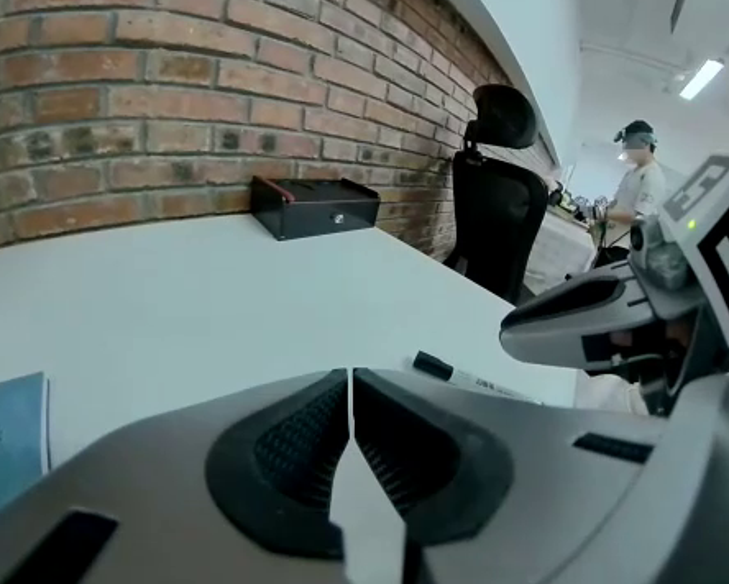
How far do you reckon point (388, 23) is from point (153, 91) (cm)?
Roughly 56 cm in a straight line.
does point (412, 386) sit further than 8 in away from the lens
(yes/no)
No.
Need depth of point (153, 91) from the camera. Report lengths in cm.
Looks like 22 cm.
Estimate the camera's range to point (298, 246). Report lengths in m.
Looks like 0.40 m.
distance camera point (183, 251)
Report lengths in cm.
30 cm from the camera.
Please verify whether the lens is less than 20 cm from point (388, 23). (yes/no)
No.
